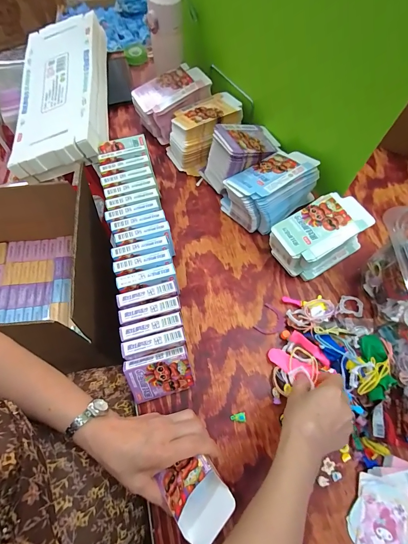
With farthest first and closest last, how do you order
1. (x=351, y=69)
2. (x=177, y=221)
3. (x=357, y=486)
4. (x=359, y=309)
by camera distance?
(x=351, y=69)
(x=177, y=221)
(x=359, y=309)
(x=357, y=486)

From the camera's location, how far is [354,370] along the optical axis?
1.377 feet

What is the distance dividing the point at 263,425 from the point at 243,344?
0.123 metres

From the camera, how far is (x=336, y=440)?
33.7 centimetres

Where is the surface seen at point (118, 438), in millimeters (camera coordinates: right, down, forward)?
(-96, 187, 321)

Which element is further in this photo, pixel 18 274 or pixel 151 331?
pixel 18 274

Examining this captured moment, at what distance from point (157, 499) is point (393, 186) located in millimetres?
705

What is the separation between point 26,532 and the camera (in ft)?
0.671

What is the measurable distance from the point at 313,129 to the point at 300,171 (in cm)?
42.2

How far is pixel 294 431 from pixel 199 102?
0.620 metres

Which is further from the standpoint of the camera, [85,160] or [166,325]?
[85,160]

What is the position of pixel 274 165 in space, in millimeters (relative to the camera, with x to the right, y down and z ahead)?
(127, -190, 539)

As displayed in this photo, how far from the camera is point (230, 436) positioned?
16.73 inches

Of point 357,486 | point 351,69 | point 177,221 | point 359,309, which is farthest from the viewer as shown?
point 351,69

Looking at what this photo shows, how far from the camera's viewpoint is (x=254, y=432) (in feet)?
1.399

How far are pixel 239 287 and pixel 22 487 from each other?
0.393 meters

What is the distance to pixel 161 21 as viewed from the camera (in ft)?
1.886

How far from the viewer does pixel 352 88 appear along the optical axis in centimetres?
77.2

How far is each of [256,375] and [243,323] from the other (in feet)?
0.285

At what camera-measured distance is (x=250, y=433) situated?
42.6cm

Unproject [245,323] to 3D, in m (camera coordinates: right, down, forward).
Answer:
(0.070, 0.088, 0.498)

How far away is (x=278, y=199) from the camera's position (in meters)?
0.519

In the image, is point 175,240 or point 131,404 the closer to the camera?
point 131,404
